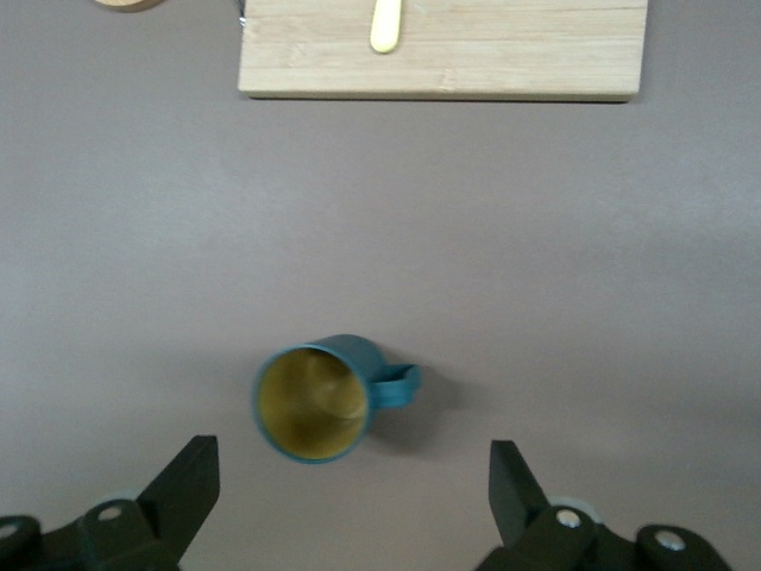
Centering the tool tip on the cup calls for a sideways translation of 4.3 cm left.
